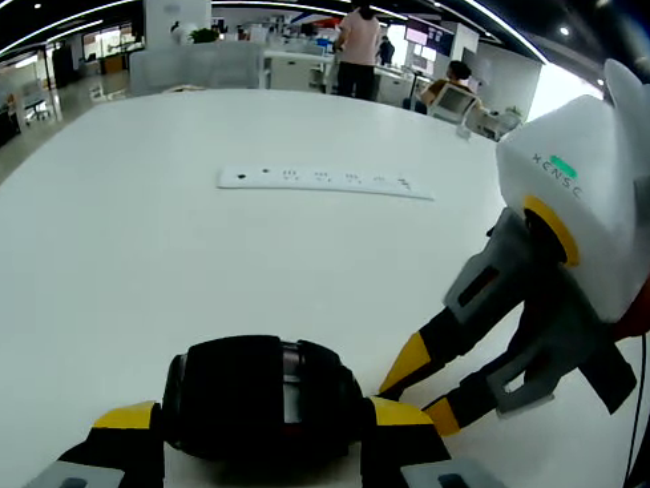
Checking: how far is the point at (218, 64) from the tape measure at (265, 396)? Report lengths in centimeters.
Somewhere around 101.0 cm.

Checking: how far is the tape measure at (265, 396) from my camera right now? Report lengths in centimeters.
Estimated at 7.7 cm.

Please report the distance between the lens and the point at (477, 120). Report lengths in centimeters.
Somewhere near 376.8 cm.

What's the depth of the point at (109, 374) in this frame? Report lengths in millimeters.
130 mm or so.

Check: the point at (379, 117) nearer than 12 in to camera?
No

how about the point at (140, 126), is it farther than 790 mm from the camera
No

